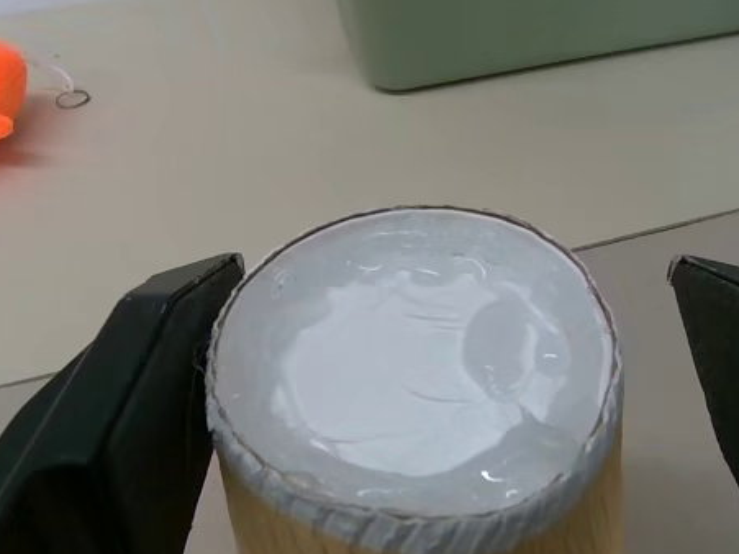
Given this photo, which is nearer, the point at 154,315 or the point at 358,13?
the point at 154,315

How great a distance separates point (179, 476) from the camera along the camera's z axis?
7.6cm

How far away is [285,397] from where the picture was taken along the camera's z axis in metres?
0.074

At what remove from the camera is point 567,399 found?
0.237ft

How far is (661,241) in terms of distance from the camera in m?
0.225

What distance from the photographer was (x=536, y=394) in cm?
7.3

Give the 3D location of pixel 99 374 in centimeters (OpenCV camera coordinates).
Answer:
(-2.8, 1.0, 6.8)

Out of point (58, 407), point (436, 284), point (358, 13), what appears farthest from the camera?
point (358, 13)

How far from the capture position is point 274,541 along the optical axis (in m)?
0.070

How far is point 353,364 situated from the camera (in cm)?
7.8

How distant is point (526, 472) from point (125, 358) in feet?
0.143

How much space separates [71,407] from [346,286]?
0.118ft

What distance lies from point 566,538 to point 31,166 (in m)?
0.339

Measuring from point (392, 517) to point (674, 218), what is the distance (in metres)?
0.210

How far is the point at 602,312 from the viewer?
0.082m

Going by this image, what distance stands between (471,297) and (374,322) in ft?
0.043

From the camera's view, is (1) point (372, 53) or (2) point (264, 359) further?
(1) point (372, 53)

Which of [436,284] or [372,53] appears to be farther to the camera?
[372,53]

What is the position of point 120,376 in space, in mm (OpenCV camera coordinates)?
(-25, 10, 67)

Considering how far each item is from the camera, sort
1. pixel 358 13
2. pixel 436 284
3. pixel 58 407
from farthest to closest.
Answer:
pixel 358 13
pixel 436 284
pixel 58 407

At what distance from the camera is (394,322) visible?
0.082 meters

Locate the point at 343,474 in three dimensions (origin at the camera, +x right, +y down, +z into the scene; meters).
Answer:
(-0.003, 0.020, 0.066)
